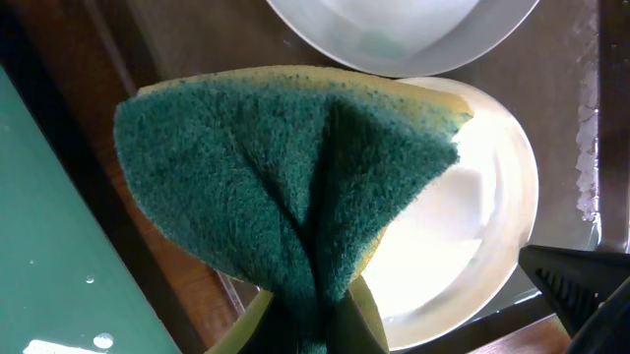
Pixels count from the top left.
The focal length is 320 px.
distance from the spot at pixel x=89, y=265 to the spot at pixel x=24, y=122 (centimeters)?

8.5

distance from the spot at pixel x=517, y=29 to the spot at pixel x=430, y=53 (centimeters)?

6.5

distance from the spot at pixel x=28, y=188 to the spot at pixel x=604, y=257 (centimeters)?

32.0

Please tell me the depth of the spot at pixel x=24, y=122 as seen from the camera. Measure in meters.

0.161

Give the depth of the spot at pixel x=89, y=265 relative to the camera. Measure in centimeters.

18.6

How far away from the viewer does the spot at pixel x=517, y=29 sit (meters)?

0.203

